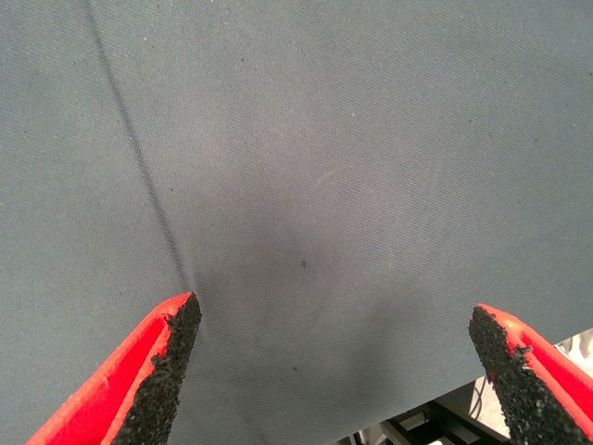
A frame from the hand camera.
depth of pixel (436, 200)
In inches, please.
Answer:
6.5 in.
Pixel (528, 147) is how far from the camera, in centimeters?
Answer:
17.2 cm.
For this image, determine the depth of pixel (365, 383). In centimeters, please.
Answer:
16.4 cm.
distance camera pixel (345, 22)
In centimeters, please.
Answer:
14.8 cm.
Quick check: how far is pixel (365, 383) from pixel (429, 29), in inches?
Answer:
6.3 in.
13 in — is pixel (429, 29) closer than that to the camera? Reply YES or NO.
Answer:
YES.
